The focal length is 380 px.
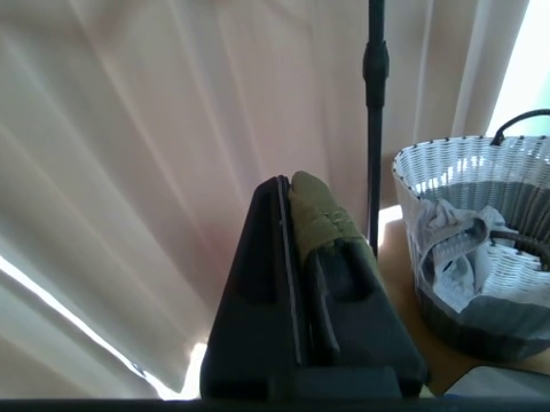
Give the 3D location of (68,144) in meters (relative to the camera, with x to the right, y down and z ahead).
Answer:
(-0.286, -0.085, 0.505)

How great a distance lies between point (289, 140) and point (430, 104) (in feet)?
1.649

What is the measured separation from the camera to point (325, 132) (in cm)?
84.4

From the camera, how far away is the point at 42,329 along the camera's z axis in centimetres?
65.0

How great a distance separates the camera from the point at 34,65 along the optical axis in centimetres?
42.6

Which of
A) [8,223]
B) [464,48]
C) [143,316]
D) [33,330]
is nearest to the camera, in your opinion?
[8,223]

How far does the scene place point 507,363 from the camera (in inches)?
37.75

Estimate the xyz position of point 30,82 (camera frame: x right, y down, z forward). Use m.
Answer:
(-0.292, -0.147, 0.433)

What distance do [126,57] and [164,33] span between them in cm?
6.9

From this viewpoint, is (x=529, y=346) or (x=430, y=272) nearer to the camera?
(x=430, y=272)

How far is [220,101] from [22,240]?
36.6cm

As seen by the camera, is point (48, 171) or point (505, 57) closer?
point (48, 171)

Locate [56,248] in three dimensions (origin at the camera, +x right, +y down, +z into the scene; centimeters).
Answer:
(-35.6, 7.0, 59.5)

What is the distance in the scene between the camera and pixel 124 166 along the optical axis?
0.587m

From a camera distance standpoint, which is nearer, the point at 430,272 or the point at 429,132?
the point at 430,272

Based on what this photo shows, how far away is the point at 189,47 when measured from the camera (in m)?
0.513

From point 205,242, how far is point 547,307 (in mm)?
697

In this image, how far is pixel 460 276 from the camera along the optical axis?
69.4 cm

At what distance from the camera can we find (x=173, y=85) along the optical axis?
1.830 ft

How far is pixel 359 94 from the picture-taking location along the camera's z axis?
0.844 metres

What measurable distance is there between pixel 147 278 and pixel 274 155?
1.236 feet

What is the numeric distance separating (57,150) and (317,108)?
19.53 inches

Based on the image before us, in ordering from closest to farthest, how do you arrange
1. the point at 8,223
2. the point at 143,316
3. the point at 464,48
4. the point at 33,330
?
the point at 8,223, the point at 33,330, the point at 143,316, the point at 464,48
